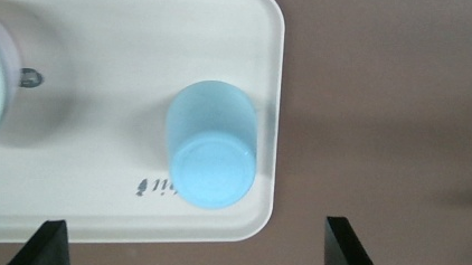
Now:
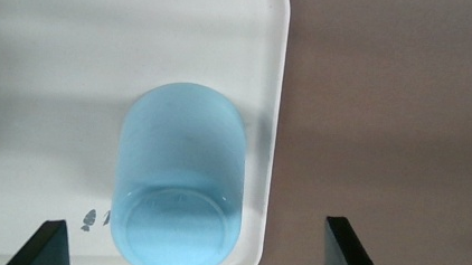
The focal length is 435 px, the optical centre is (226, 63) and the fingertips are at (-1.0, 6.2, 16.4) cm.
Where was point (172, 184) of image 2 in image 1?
[208, 140]
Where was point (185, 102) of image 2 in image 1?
[212, 92]
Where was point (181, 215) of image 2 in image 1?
[215, 160]
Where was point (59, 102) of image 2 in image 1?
[122, 97]
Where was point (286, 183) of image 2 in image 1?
[288, 155]
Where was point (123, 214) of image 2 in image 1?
[177, 162]
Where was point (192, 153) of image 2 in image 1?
[220, 123]
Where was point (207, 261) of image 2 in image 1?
[235, 194]
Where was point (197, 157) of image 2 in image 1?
[223, 125]
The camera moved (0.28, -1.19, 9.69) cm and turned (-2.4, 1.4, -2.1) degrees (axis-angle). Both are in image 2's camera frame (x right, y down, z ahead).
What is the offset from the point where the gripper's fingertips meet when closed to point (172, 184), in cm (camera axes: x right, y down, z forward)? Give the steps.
Match in image 1: (208, 140)
Lens distortion: small
Corrected for the turn = (208, 140) rotated by (2.4, -1.4, 2.1) degrees = (195, 121)
Disparity in y = 121 − 184 = -63 px
Pixels from centre = 121 − 63 = 58 px
Depth = (focal length × move down − pixels from centre × move ahead) ÷ disparity = (435 × (-1.19) − 58 × 9.69) ÷ (-63) = (-517.65 − 562.02) ÷ (-63) = -1079.67 ÷ (-63) = 17.1 cm
Right of the camera = (x − centre x) × depth ÷ focal length = (172 − 226) × 17.1 ÷ 435 = -2.1 cm
Down from the camera = (y − centre y) × depth ÷ focal length = (184 − 63) × 17.1 ÷ 435 = 4.8 cm
Offset = (right, down, depth) − fingertips = (-2.1, 4.8, 17.1) − (-1.0, 6.2, 16.4) = (-1.1, -1.4, 0.7) cm
Would closing now pinch that exact spot? maybe
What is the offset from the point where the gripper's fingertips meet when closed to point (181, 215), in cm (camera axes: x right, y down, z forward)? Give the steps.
Match in image 1: (215, 160)
Lens distortion: small
Corrected for the turn = (215, 160) rotated by (2.4, -1.4, 2.1) degrees = (201, 140)
Disparity in y = 140 − 215 = -75 px
Pixels from centre = 140 − 63 = 77 px
Depth = (focal length × move down − pixels from centre × move ahead) ÷ disparity = (435 × (-1.19) − 77 × 9.69) ÷ (-75) = (-517.65 − 746.13) ÷ (-75) = -1263.78 ÷ (-75) = 16.9 cm
Right of the camera = (x − centre x) × depth ÷ focal length = (181 − 226) × 16.9 ÷ 435 = -1.7 cm
Down from the camera = (y − centre y) × depth ÷ focal length = (215 − 63) × 16.9 ÷ 435 = 5.9 cm
Offset = (right, down, depth) − fingertips = (-1.7, 5.9, 16.9) − (-1.0, 6.2, 16.4) = (-0.7, -0.3, 0.5) cm
Would closing now pinch that exact spot? yes
